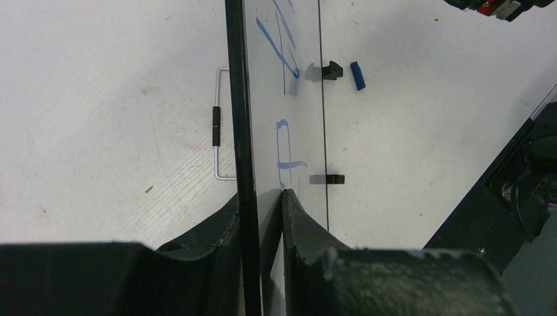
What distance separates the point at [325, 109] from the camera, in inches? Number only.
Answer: 16.2
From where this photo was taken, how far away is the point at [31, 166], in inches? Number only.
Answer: 13.6
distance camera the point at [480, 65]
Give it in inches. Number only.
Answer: 18.0
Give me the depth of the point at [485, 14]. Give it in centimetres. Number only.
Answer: 13.3
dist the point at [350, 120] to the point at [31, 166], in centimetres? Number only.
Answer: 42.2
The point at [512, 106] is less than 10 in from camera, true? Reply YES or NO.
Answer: NO
